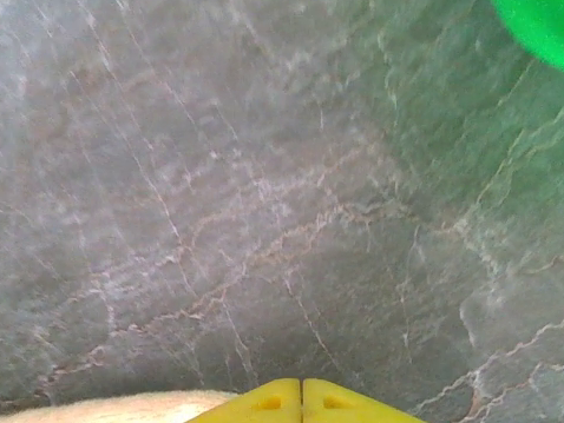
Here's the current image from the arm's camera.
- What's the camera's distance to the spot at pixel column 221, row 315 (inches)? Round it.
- around 6 in
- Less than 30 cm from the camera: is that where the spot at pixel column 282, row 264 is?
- yep
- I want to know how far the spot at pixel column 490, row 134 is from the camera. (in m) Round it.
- around 0.13 m
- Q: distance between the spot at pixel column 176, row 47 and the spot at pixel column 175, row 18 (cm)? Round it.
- around 1 cm
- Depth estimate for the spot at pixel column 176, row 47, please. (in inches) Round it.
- around 6 in
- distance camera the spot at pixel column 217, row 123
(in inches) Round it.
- around 6 in
